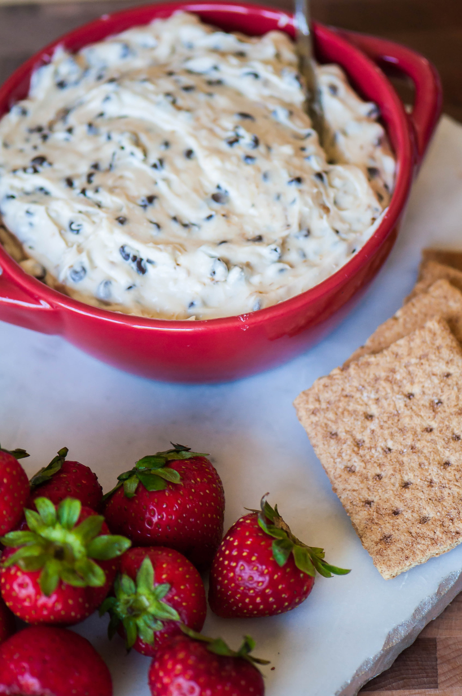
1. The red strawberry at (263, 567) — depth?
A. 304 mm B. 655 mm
A. 304 mm
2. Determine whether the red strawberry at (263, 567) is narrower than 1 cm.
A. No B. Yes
A. No
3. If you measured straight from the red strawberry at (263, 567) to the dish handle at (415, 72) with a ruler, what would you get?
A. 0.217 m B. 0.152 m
A. 0.217 m
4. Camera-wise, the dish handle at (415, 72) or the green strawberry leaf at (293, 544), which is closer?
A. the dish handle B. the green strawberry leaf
B. the green strawberry leaf
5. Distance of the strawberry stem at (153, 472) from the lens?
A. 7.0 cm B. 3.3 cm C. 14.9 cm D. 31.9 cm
D. 31.9 cm
